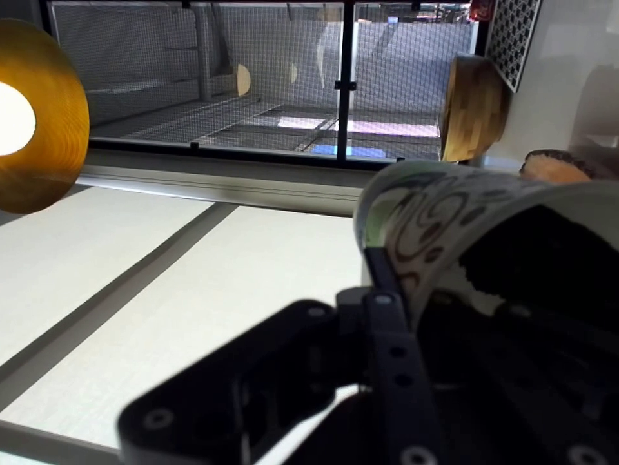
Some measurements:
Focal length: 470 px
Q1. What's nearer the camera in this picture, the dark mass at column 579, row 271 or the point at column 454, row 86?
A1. the dark mass at column 579, row 271

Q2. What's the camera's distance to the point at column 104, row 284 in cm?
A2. 116 cm

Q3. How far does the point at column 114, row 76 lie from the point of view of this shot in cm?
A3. 241 cm

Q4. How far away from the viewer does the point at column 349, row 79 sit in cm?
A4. 191 cm

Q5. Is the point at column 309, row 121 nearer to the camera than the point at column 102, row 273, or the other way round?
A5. the point at column 102, row 273

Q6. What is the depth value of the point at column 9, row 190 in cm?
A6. 121 cm

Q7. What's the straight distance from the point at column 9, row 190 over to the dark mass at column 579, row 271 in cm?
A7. 136 cm

